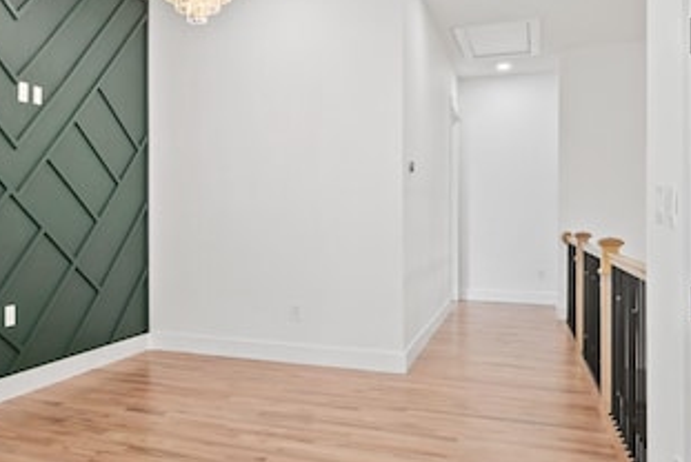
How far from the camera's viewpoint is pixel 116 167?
4900mm

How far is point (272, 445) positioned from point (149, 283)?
2.63 meters

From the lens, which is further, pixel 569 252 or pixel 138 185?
pixel 569 252

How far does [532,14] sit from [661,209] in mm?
4703

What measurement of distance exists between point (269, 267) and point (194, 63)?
5.98ft

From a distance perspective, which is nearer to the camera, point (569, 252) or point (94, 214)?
point (94, 214)

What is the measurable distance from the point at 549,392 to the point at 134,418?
2.65m

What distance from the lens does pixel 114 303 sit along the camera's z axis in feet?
16.1

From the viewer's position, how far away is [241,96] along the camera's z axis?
5262 millimetres

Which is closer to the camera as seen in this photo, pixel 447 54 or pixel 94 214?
pixel 94 214

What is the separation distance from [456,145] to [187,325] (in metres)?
4.83

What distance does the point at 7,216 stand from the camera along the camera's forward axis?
12.2ft

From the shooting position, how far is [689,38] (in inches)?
72.1

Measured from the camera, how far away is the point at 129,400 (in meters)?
3.87

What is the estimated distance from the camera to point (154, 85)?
17.8 feet

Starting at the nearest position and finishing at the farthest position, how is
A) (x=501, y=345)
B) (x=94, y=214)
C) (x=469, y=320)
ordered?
(x=94, y=214) < (x=501, y=345) < (x=469, y=320)

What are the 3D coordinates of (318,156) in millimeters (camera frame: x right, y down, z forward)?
(-238, -574, 5103)

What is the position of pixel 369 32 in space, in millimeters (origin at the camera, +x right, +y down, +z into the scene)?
(141, -1464, 4952)

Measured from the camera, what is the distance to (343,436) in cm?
343

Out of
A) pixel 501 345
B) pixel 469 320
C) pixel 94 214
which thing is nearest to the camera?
pixel 94 214

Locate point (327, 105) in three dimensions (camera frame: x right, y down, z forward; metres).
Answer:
(-0.17, -0.96, 5.06)

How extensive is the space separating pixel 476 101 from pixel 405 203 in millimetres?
4629

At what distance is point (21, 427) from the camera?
3.26 m
